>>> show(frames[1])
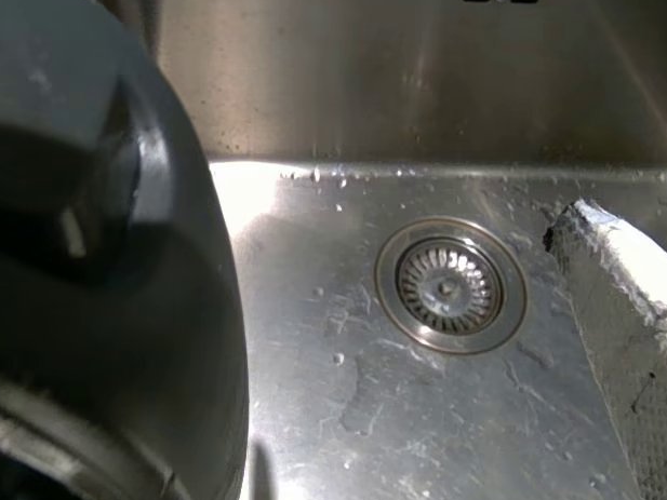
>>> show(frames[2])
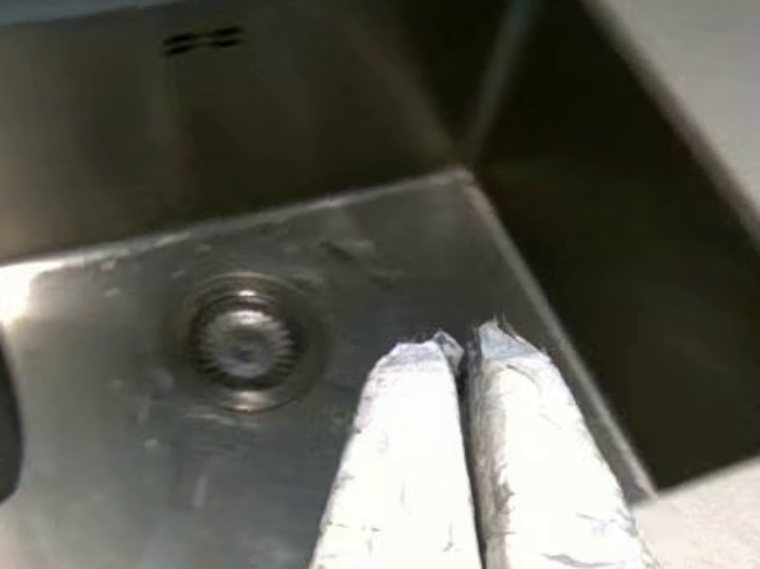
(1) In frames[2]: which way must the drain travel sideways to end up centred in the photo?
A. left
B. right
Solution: B
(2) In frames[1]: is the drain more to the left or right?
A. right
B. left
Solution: A
